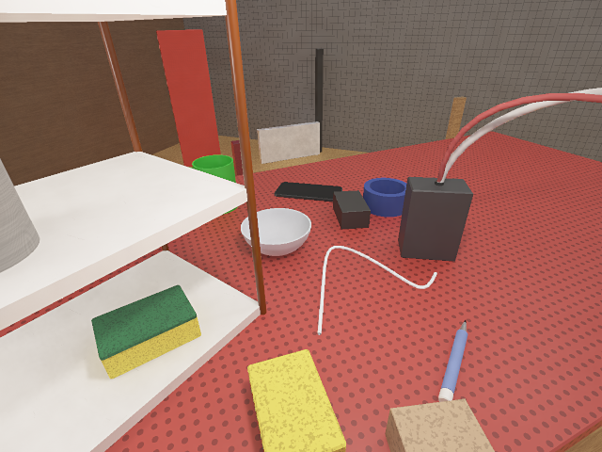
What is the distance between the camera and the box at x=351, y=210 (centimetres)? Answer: 65.4
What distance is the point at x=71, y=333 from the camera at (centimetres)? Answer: 43.3
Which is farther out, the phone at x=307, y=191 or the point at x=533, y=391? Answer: phone at x=307, y=191
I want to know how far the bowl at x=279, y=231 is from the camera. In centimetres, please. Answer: 65.1
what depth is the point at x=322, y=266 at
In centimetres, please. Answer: 57.0
